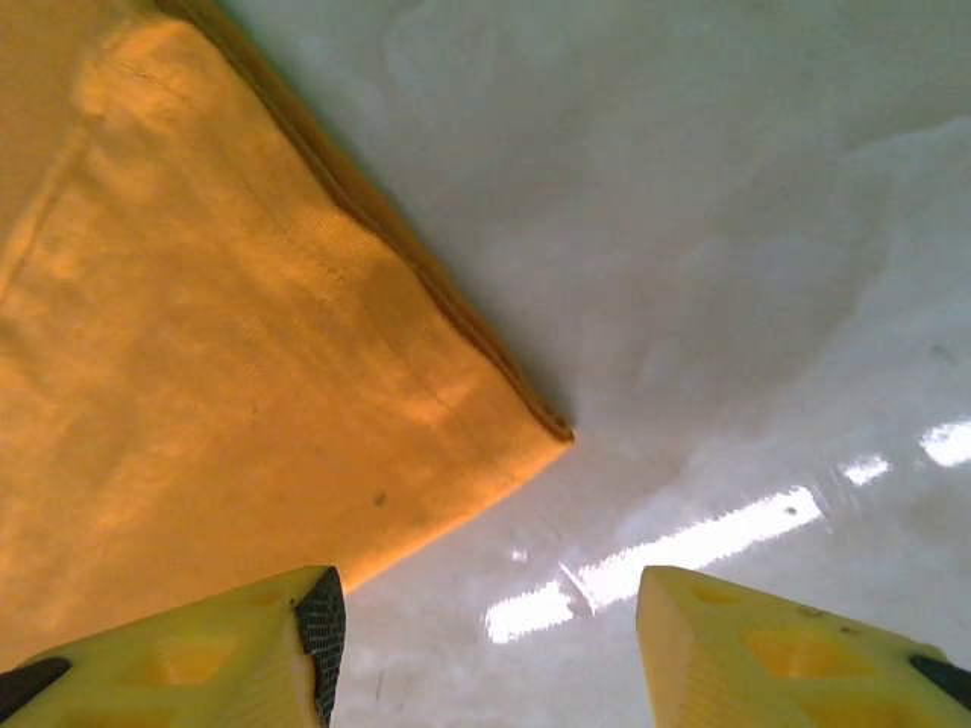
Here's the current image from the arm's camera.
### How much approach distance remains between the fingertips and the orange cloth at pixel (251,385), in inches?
2.3 inches

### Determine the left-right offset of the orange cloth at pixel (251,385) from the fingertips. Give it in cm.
left by 5.6 centimetres

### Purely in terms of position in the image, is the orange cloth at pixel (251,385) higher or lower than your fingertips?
higher

